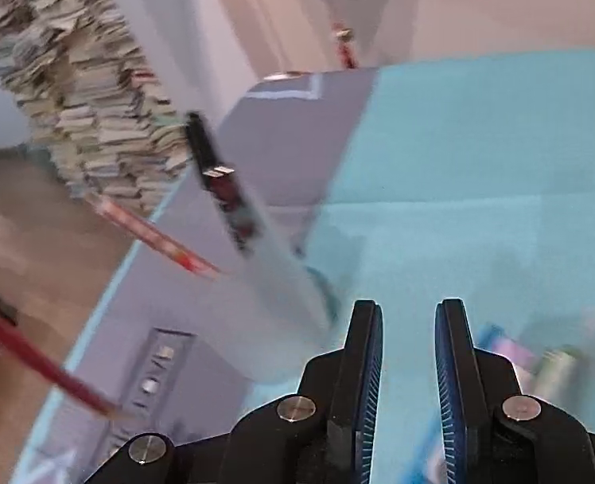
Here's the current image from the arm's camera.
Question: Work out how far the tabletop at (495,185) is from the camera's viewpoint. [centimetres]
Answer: 30.1 centimetres

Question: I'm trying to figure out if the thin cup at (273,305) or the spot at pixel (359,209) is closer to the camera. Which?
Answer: the thin cup at (273,305)

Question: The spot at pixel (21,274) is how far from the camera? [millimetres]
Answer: 1605 millimetres

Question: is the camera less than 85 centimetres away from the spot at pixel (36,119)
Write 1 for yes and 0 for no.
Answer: 0

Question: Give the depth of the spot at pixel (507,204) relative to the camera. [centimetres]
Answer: 28.8 centimetres

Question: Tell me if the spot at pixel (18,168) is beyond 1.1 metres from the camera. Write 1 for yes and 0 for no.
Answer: 1

